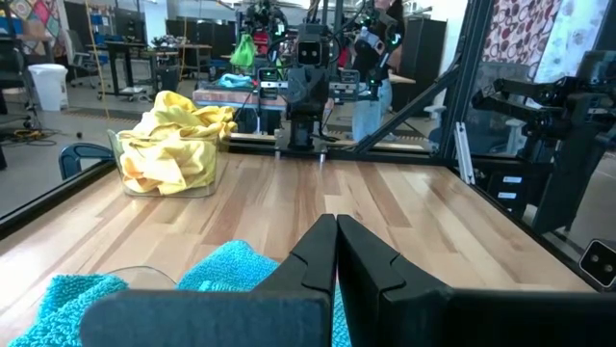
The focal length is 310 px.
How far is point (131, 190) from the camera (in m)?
0.532
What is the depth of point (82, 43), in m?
4.132
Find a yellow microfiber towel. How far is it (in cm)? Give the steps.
Position in the image: (167, 158)
Edge pixels: (120, 133), (216, 158)
Apparent size = √((216 − 120)² + (158 − 133)²) = 99 px
Real size ≈ 15.7 cm
Distance = focal length × real size ÷ apparent size = 310 × 15.7 ÷ 99 = 49.2 cm
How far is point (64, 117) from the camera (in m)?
4.010
